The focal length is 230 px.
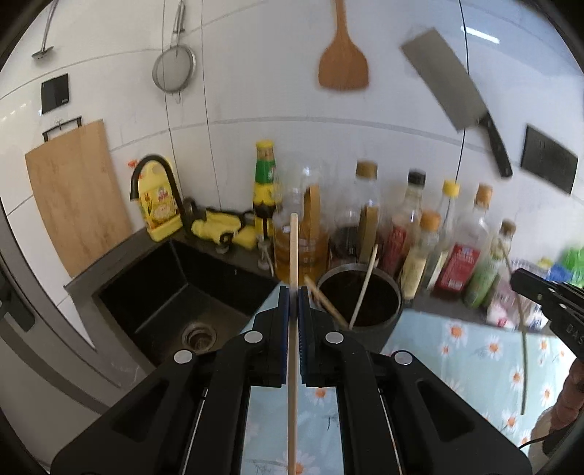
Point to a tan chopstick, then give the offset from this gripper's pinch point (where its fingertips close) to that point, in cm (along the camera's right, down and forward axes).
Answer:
[293, 256], offset (0.1, -2.3, 1.1)

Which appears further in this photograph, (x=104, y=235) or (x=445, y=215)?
(x=104, y=235)

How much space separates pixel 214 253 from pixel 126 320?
36.7 centimetres

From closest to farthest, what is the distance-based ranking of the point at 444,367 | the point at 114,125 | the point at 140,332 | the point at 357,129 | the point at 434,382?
1. the point at 434,382
2. the point at 444,367
3. the point at 357,129
4. the point at 114,125
5. the point at 140,332

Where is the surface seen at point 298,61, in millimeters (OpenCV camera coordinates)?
(14, -347, 342)

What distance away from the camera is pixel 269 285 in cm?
49.5

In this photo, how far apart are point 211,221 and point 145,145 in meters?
0.332

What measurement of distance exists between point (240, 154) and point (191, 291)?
0.477 meters

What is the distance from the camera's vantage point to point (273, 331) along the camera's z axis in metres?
0.083

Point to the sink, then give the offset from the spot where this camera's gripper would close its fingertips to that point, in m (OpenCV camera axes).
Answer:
(175, 292), offset (-0.394, 0.152, 0.548)

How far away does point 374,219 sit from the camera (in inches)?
12.72

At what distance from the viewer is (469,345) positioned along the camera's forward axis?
292 millimetres

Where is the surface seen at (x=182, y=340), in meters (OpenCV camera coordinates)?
(-0.312, 0.293, 0.543)

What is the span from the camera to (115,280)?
477mm

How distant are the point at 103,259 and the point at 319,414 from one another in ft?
2.150

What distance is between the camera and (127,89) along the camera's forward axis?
1.337 feet

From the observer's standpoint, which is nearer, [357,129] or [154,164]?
[357,129]

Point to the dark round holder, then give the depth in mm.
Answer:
[365, 307], 288 mm

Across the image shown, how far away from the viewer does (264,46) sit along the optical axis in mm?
347

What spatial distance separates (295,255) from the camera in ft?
0.467

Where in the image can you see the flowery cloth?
[475, 351]
